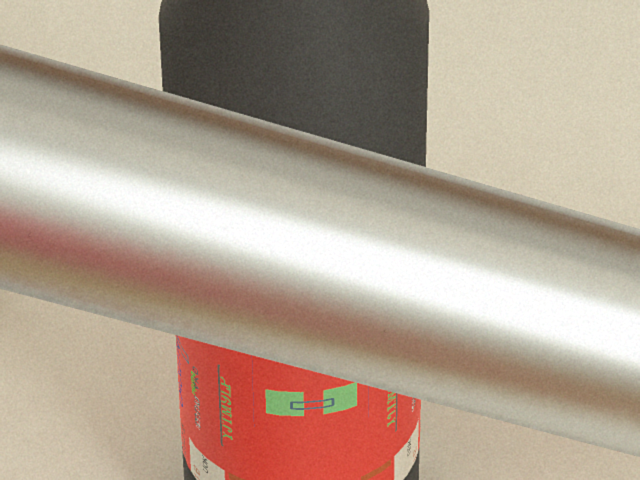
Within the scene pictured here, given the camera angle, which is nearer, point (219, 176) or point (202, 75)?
point (219, 176)

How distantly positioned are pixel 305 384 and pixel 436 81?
12.99 inches

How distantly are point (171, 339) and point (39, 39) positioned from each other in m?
0.212

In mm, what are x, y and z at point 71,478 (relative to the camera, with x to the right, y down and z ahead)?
(-95, 91, 1089)

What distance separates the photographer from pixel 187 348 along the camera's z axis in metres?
0.992

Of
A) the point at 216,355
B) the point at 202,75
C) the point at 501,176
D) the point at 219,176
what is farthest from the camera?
the point at 501,176

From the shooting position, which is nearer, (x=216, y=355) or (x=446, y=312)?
(x=446, y=312)

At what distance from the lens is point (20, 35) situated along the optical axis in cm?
130.1

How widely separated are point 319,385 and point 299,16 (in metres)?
0.149

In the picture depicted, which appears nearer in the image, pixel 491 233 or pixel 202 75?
pixel 491 233

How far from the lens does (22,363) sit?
113.7 cm

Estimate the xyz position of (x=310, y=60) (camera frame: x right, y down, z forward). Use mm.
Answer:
(-3, -56, 887)

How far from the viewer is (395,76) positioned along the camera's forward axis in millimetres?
902

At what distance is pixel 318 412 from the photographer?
981mm

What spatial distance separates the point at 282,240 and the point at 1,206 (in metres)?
0.058

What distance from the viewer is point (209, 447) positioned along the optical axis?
1.011 m

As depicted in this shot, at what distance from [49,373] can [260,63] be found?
0.924 ft

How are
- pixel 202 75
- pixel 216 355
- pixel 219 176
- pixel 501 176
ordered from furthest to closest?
pixel 501 176, pixel 216 355, pixel 202 75, pixel 219 176

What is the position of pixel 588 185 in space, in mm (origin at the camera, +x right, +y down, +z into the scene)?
(115, -23, 1218)

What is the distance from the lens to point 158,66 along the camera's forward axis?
1283 millimetres

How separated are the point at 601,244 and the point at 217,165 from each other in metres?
0.088

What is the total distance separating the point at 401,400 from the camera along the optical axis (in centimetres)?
100.3

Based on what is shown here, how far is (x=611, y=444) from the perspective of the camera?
0.620m
